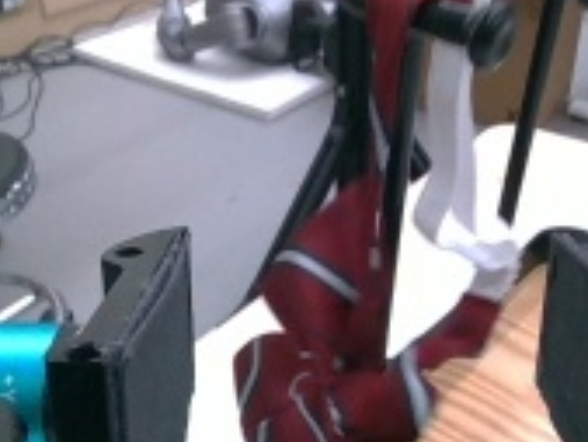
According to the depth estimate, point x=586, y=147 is 21.6 inches from the camera.
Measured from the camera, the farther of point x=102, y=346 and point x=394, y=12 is point x=394, y=12.
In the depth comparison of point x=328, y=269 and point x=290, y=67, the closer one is point x=328, y=269.
